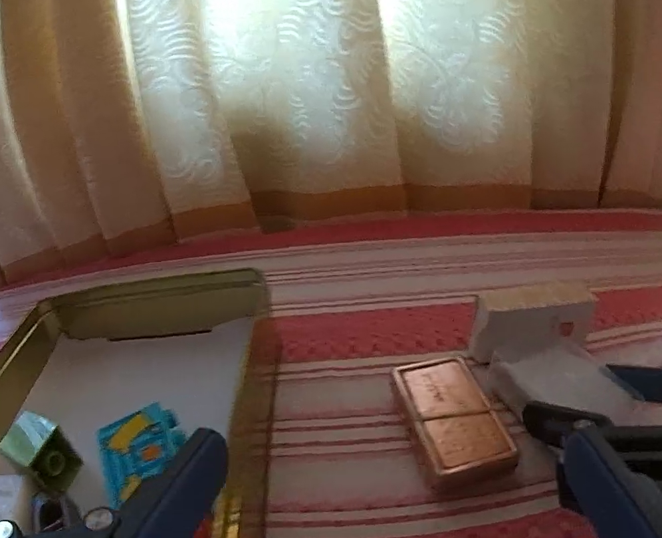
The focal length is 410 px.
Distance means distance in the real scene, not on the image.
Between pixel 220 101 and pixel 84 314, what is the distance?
249 millimetres

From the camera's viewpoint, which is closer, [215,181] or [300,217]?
[215,181]

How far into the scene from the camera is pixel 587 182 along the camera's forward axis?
426 mm

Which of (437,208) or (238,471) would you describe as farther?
(437,208)

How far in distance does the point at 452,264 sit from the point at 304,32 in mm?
258

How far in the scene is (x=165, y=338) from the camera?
28.0cm

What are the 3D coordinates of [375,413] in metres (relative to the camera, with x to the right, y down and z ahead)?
(0.022, 0.077, 0.205)

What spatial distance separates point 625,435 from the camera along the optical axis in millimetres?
101

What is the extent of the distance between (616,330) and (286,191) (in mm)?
346

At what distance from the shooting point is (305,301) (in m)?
0.315

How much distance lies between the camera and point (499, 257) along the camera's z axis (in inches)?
13.70

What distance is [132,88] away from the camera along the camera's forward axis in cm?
34.7

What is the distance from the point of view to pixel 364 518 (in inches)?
5.95

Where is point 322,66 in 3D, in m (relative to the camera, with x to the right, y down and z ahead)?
(-0.014, -0.192, 0.352)

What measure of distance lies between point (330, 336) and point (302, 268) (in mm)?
104

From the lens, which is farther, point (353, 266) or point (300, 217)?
point (300, 217)

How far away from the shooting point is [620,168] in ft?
1.350

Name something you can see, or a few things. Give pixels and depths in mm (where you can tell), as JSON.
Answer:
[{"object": "gold tray", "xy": [246, 366], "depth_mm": 173}, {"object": "green block", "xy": [40, 447]}, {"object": "teal box", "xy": [139, 447], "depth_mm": 154}]
